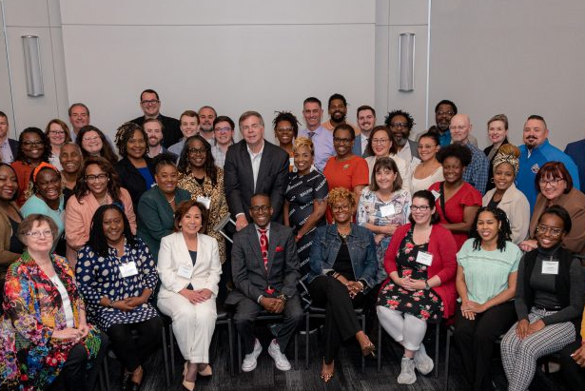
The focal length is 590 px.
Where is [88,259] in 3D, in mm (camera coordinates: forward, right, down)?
(3848, -1304, 414)

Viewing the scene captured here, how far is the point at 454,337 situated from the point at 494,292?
393 mm

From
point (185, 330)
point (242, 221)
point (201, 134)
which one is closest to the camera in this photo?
point (185, 330)

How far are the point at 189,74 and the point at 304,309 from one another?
13.1 ft

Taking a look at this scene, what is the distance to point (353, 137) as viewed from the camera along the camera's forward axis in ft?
16.6

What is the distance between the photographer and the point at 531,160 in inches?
191

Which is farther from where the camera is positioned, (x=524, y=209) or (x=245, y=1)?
(x=245, y=1)

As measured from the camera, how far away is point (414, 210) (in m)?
3.98

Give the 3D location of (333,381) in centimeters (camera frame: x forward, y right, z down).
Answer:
(396, 28, 128)

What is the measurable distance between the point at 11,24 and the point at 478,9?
5.42m

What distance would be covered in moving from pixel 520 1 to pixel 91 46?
16.5 feet

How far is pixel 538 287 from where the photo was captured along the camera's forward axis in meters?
3.53

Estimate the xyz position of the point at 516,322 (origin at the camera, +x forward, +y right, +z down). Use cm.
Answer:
(364, 142, 81)

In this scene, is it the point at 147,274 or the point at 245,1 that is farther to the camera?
the point at 245,1

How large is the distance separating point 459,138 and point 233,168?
2.11 m

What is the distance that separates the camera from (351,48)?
23.4 feet

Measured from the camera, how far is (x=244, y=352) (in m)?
4.29

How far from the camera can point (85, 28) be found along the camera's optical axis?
6.96 m

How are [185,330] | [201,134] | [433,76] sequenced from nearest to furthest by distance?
1. [185,330]
2. [201,134]
3. [433,76]

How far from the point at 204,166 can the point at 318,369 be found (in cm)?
181

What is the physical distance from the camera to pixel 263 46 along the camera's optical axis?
7.16 metres

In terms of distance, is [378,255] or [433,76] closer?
[378,255]

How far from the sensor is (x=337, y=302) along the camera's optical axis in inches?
156
